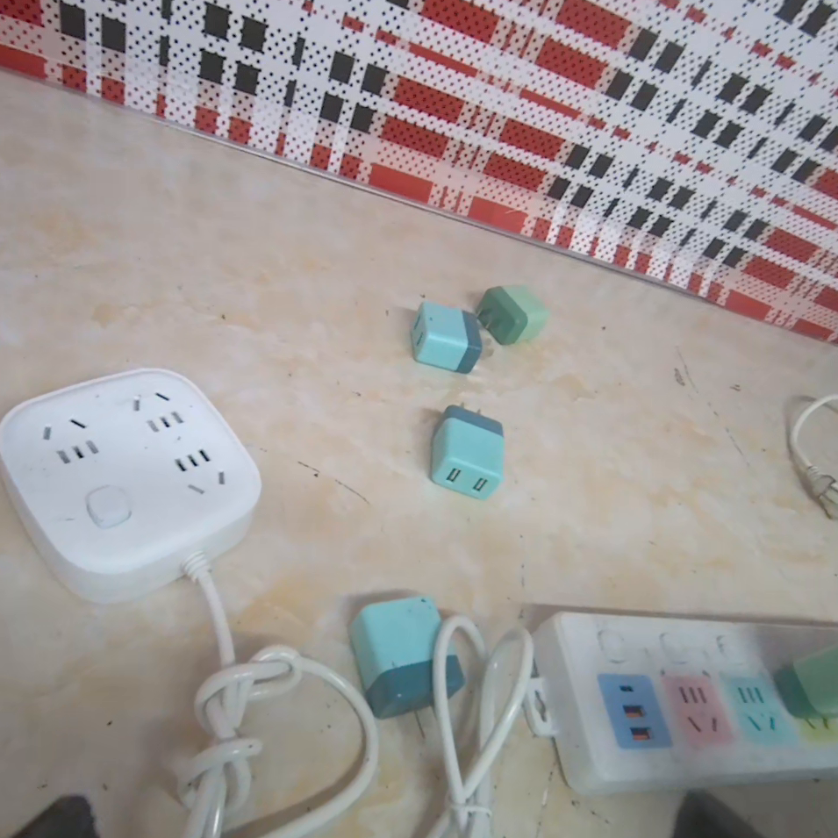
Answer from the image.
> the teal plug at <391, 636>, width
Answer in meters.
My estimate is 0.036 m.
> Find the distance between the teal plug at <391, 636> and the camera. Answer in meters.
0.272 m, roughly.
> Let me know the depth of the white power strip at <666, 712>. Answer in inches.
I'd say 11.7 in.
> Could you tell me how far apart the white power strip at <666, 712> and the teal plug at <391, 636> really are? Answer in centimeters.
approx 14.6 cm
